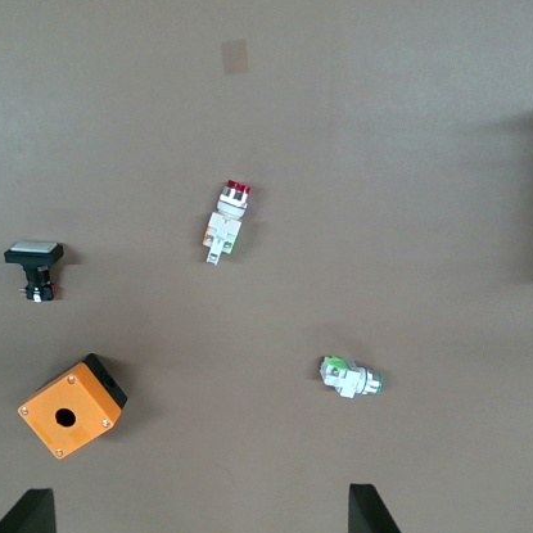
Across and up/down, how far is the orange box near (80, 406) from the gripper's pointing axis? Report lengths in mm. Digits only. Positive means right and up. [-152, -68]
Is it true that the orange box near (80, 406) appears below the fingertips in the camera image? no
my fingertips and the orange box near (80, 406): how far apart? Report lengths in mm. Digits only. 382
